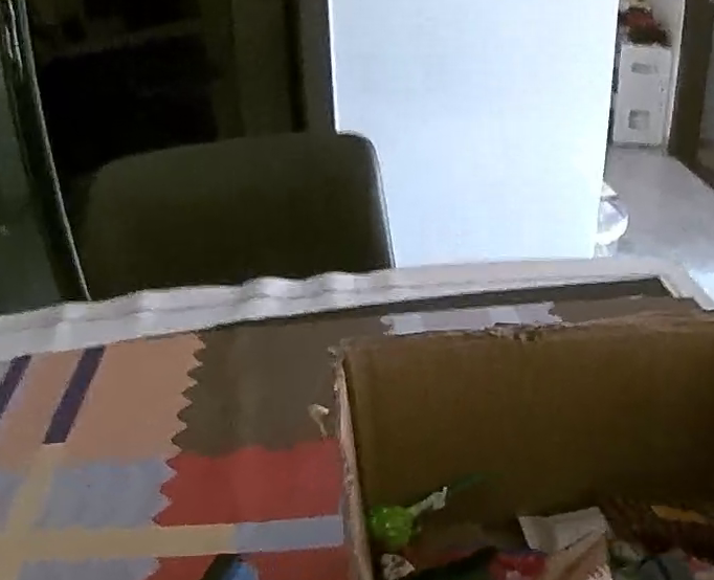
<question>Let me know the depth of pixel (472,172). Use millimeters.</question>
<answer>1411 millimeters.</answer>
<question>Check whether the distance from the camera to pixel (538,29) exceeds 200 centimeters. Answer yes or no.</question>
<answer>No.</answer>
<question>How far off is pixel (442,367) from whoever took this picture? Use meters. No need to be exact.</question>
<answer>0.29 meters.</answer>
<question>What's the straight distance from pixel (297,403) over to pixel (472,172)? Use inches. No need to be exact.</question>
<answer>40 inches.</answer>
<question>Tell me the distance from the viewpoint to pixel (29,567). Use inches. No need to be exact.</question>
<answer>15 inches.</answer>
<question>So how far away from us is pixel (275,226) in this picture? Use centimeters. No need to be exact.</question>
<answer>76 centimeters.</answer>
